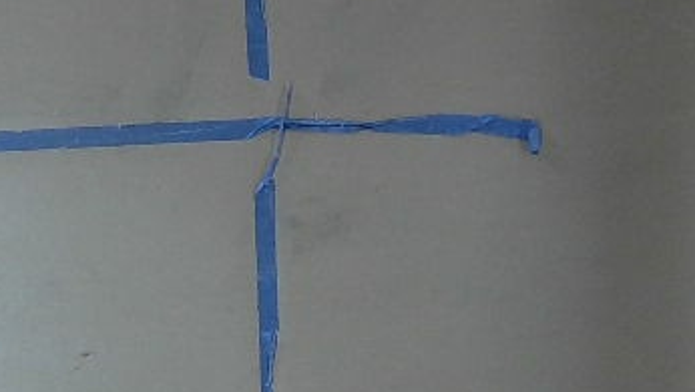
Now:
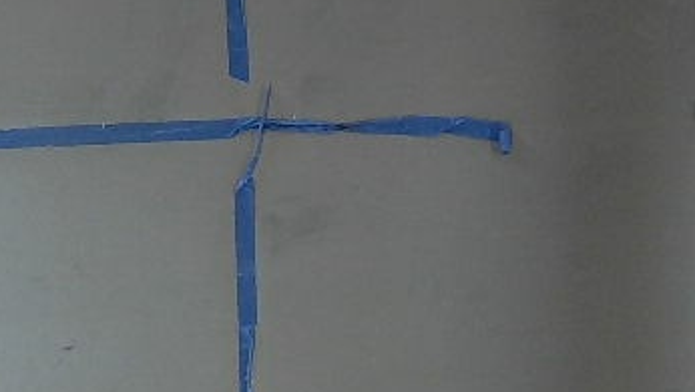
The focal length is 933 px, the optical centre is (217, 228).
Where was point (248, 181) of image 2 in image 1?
[268, 183]
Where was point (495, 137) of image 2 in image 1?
[524, 136]
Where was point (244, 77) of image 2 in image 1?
[263, 75]
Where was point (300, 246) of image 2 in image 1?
[322, 249]
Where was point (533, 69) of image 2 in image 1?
[564, 65]
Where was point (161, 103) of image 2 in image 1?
[179, 103]
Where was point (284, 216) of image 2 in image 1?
[306, 218]
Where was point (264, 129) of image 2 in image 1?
[284, 129]
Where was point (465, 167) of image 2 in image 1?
[492, 167]
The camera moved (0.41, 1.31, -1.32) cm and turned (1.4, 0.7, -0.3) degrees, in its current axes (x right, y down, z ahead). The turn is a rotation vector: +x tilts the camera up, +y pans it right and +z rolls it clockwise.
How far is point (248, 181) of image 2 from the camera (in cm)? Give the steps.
Match in image 1: (268, 183)
Lens distortion: small
Corrected for the turn = (268, 183) rotated by (-1.4, -0.7, 0.3) degrees = (257, 206)
Shift in y = 206 − 181 = 25 px
Pixels from centre = 206 − 228 = -22 px
Depth = (focal length × move down − pixels from centre × move ahead) ÷ shift = (933 × 1.31 − (-22) × (-1.32)) ÷ 25 = (1222.23 − 29.04) ÷ 25 = 1193.19 ÷ 25 = 47.7 cm
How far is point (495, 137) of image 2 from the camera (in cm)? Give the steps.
Match in image 1: (524, 136)
Lens distortion: small
Corrected for the turn = (524, 136) rotated by (-1.4, -0.7, 0.3) degrees = (511, 161)
Shift in y = 161 − 137 = 24 px
Pixels from centre = 161 − 228 = -67 px
Depth = (focal length × move down − pixels from centre × move ahead) ÷ shift = (933 × 1.31 − (-67) × (-1.32)) ÷ 24 = (1222.23 − 88.44) ÷ 24 = 1133.79 ÷ 24 = 47.2 cm
